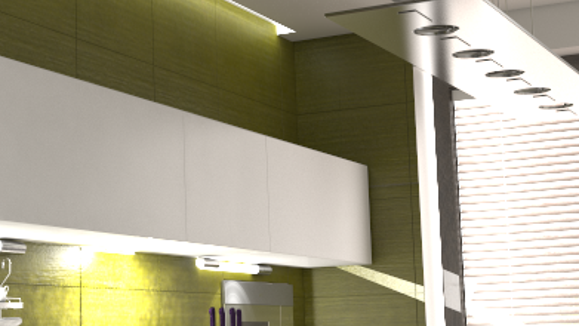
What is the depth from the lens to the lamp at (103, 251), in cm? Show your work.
Edges: (79, 249), (134, 255)
Real span across the view ≈ 18.6 cm
Apparent span = √((134 − 79)² + (255 − 249)²) = 55 px
Focal length ≈ 1310 px
Depth = focal length × real span / apparent span = 1310 × 18.6 / 55 = 443.0 cm
